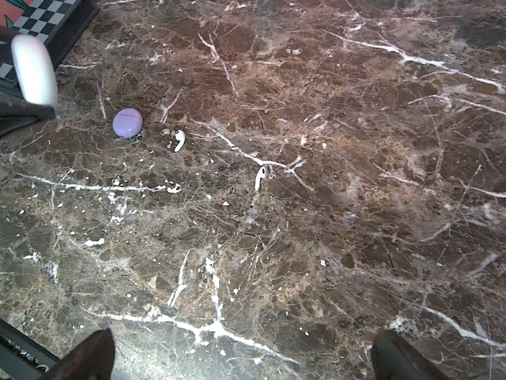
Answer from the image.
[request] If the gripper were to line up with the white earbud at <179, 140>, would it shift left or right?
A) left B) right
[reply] A
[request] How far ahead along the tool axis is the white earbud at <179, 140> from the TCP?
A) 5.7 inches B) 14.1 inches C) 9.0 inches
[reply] B
